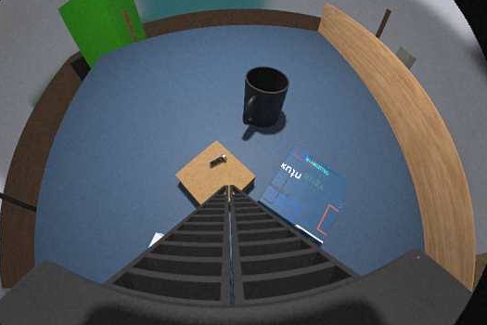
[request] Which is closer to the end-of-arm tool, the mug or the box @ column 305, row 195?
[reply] the box
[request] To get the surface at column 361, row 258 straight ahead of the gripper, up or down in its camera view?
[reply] down
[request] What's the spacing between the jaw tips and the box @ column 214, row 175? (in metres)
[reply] ~0.143 m
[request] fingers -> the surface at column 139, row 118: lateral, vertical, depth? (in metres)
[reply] left 0.227 m, up 0.088 m, forward 0.268 m
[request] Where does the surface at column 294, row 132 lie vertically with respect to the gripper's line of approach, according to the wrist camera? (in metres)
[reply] up 0.049 m
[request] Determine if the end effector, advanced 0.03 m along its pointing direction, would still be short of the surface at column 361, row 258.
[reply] yes
